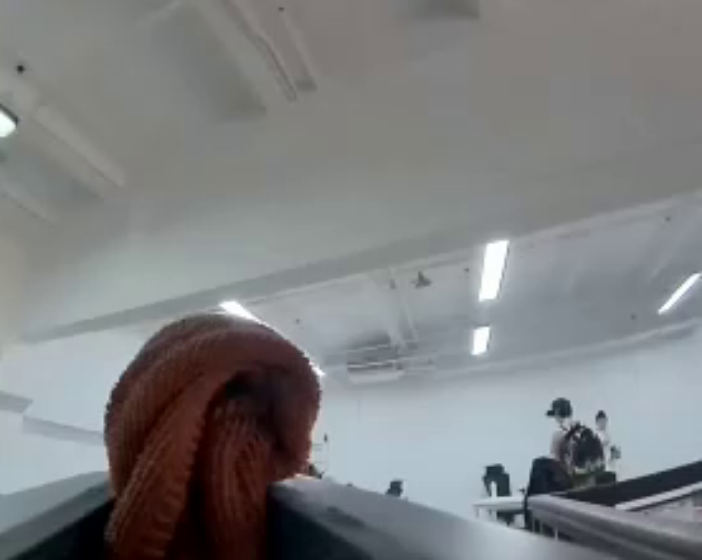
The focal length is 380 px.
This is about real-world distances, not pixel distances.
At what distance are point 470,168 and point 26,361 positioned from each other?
4.07m

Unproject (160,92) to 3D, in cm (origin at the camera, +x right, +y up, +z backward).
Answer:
(-127.1, 139.5, -237.3)

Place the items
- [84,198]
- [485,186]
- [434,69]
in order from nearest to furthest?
[485,186]
[434,69]
[84,198]

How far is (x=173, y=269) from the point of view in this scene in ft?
7.58

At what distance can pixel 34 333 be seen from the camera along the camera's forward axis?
2542 mm

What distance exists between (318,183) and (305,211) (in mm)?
193

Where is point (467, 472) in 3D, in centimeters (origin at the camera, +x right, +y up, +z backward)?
(202.6, -301.7, -617.4)

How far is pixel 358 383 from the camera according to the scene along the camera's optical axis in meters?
7.14

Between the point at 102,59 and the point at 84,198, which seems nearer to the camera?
the point at 102,59

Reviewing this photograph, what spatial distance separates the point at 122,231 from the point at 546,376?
21.543ft

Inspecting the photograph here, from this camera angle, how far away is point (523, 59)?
7.269 ft

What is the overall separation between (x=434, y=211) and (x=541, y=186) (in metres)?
0.53

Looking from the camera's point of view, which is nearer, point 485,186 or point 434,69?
point 485,186

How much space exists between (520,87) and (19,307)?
434.8 centimetres

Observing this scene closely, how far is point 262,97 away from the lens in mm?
2521

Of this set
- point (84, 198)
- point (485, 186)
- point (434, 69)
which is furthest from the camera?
point (84, 198)

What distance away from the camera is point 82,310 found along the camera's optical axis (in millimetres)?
2432

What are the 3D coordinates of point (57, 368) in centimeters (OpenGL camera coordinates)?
(-300.9, -98.4, -316.6)

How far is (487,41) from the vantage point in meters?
2.33

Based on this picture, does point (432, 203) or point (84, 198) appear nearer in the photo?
point (432, 203)

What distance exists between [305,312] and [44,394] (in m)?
3.66

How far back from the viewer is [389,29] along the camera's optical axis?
2.40 meters

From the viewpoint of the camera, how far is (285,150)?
2.42m
